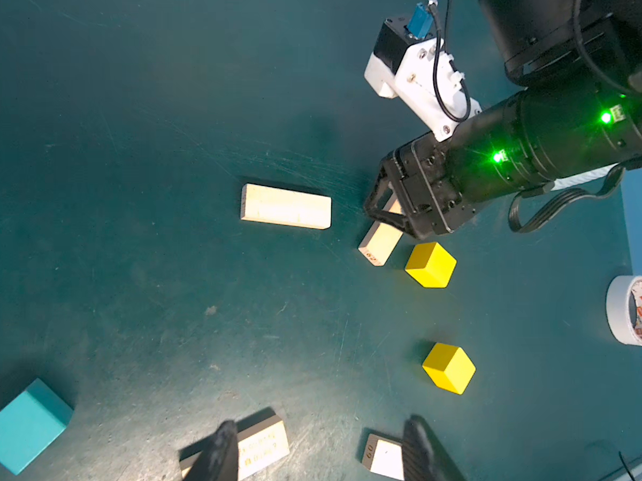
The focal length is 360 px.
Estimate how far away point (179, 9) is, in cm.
28.3
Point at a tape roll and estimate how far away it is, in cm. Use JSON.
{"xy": [632, 301], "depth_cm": 51.5}
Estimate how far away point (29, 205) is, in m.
0.228
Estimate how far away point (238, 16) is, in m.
0.306
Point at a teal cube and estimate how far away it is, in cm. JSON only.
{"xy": [29, 424], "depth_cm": 19.6}
